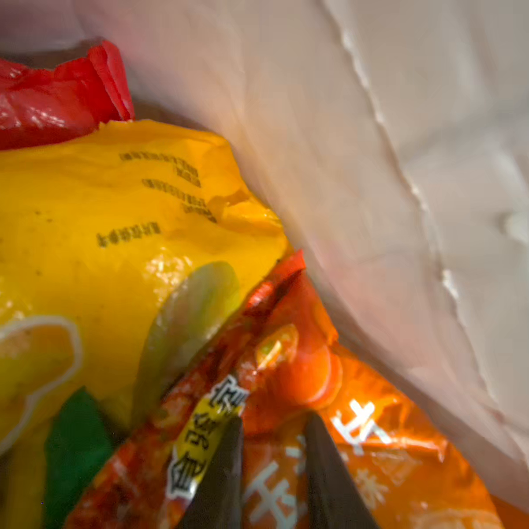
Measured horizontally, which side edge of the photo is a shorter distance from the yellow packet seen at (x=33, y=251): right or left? Left
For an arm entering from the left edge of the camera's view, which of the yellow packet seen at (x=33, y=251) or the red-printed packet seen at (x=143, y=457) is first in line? The yellow packet
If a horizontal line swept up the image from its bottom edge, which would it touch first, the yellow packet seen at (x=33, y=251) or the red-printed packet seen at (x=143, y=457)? The red-printed packet
